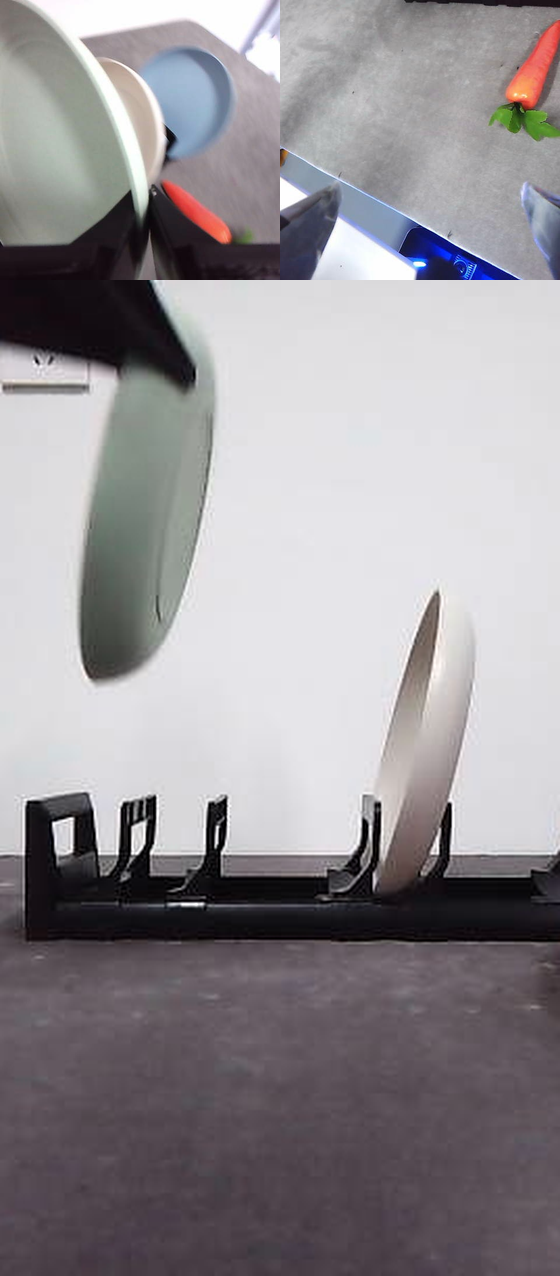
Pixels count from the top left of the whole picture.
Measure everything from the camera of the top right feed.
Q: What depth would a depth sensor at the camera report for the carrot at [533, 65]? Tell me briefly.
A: 335mm from the camera.
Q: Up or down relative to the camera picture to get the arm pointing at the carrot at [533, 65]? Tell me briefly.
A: Camera frame says up.
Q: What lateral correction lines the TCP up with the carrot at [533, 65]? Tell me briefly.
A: Should be 127mm to the right.
